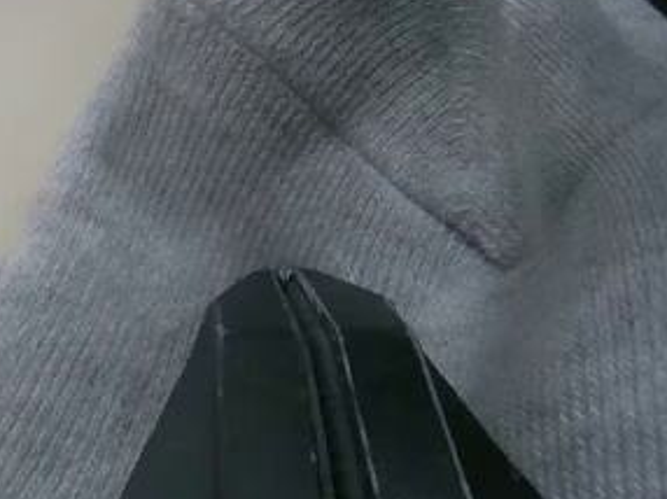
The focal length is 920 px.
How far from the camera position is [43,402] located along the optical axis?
0.085 meters

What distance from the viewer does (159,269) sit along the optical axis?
10.2 cm

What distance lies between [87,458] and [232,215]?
3.6cm

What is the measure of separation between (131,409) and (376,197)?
1.65 inches

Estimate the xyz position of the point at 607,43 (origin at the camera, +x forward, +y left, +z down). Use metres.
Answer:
(0.113, -0.032, -0.024)

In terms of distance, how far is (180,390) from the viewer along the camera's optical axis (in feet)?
0.235

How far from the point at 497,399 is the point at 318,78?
0.146 feet

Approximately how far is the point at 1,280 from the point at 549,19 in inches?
2.76

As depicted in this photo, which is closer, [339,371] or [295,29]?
[339,371]

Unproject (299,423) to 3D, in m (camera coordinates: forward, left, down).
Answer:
(0.066, 0.003, 0.012)

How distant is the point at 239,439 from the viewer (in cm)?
6.4

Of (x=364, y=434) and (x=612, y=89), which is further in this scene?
(x=612, y=89)

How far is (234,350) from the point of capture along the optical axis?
72 millimetres

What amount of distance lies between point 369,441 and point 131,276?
4.3 cm

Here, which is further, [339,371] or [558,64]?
[558,64]

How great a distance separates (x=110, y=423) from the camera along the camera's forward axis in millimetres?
87

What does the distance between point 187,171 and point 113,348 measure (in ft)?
0.081

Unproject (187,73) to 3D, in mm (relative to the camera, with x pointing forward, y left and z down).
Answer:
(106, 17, -21)

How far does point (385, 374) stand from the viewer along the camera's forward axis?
7.2 cm

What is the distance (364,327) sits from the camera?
3.03 inches

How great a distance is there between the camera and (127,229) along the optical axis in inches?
3.99
